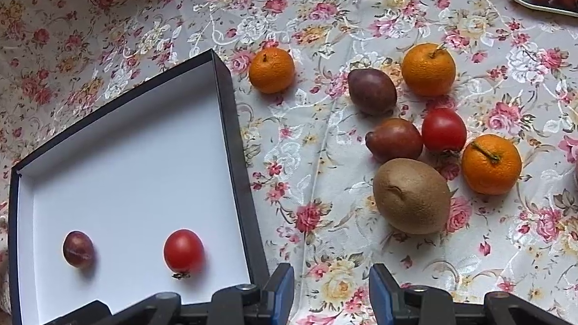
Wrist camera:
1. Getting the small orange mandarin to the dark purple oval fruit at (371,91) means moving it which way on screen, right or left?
right
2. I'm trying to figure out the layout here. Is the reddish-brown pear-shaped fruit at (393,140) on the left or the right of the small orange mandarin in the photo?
right
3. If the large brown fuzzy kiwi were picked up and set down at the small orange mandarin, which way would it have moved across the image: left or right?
left
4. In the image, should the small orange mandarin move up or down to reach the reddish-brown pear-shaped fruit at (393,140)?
down
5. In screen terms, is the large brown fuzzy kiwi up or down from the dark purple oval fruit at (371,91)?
down
